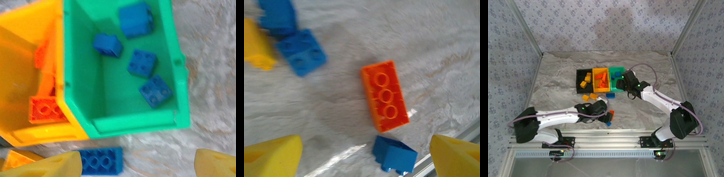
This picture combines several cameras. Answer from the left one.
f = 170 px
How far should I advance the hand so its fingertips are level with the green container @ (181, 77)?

I'd say 7 centimetres.

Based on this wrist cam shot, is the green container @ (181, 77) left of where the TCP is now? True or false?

false

